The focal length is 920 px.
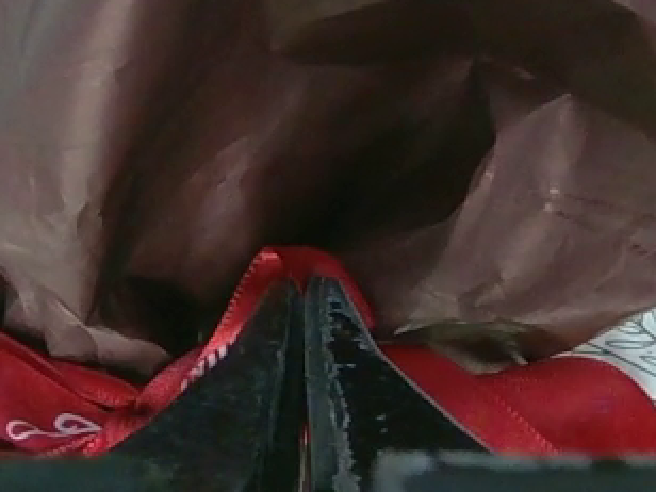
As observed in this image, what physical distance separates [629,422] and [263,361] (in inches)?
3.64

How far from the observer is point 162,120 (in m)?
0.132

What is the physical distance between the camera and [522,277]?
0.148 m

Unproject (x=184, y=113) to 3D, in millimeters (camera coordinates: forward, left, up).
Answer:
(134, 21, 19)

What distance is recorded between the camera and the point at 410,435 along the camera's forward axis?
8.4 centimetres

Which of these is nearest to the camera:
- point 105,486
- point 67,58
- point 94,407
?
point 105,486

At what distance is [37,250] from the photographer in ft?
0.477

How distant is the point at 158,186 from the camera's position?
0.470 feet

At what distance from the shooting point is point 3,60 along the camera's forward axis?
132 mm

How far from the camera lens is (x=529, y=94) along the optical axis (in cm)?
13.6

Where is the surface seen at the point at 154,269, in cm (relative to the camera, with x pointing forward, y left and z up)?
(15.8, 3.0, -0.4)

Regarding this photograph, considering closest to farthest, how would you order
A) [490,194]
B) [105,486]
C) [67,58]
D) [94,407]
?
[105,486]
[67,58]
[490,194]
[94,407]

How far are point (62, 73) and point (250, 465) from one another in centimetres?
6.9

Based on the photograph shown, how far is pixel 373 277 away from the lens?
0.155 m

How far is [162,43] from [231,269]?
0.049 metres

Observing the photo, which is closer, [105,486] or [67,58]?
[105,486]

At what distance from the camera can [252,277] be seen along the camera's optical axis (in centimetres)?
14.9

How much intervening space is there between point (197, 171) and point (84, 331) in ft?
0.142

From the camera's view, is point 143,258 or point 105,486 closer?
point 105,486

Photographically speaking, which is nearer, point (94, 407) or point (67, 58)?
point (67, 58)

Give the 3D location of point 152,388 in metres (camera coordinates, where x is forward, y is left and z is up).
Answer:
(0.173, 0.033, -0.026)

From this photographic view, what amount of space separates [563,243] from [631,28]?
1.72 inches

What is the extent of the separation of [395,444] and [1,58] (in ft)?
0.282
